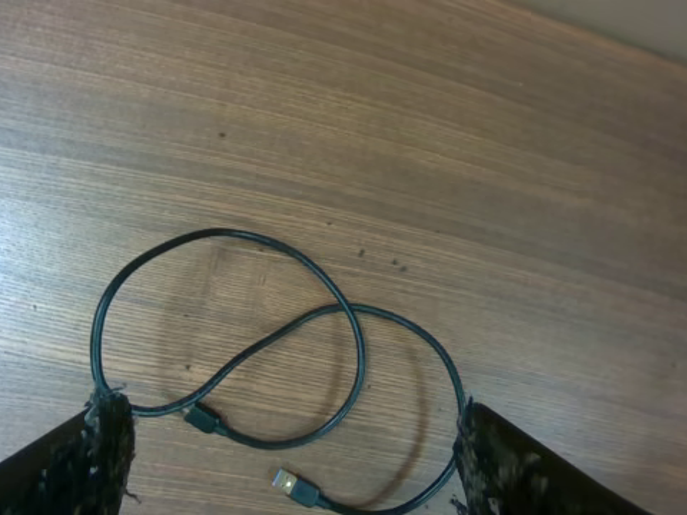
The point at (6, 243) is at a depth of 28.6cm.
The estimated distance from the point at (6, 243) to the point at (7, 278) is 2.3cm.
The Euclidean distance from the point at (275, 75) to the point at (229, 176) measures 9.2cm.
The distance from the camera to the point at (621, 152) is 43.5cm.
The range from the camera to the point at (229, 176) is 33.5cm.
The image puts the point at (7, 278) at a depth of 28.3cm.
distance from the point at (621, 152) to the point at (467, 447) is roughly 44.3cm
